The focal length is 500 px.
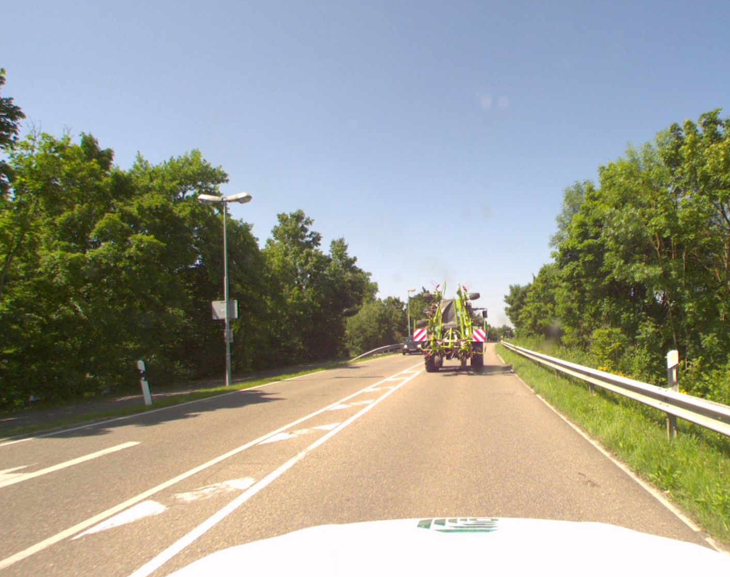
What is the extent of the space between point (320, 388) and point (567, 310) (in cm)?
1719

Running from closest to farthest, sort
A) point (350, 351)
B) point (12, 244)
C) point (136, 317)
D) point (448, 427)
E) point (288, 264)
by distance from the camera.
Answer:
point (448, 427)
point (12, 244)
point (136, 317)
point (288, 264)
point (350, 351)

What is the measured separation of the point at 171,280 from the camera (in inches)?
817

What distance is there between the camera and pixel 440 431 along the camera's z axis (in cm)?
741

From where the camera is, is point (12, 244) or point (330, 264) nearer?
point (12, 244)

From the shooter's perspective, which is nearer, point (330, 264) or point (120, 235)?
point (120, 235)

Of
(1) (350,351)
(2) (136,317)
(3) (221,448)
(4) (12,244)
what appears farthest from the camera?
(1) (350,351)

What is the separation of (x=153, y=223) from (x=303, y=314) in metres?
16.6

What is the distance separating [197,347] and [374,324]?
35748 mm

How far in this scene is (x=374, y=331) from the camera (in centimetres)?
5575

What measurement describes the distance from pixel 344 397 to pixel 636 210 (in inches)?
478

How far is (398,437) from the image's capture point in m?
7.20

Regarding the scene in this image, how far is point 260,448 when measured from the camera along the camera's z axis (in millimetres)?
6903

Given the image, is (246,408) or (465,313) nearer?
(246,408)

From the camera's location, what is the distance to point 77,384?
1816 centimetres

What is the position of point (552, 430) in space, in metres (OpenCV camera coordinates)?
(2.80, 2.09, 6.97)

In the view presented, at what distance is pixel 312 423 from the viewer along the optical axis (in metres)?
8.70

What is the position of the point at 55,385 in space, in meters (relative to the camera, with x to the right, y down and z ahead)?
(-9.41, 3.08, 17.34)

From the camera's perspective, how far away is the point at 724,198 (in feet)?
42.3

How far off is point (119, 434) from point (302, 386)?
6.97 m

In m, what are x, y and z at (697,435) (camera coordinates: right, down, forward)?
(3.99, 1.74, 5.31)

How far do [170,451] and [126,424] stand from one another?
2851 mm

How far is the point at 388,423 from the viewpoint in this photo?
8285 millimetres
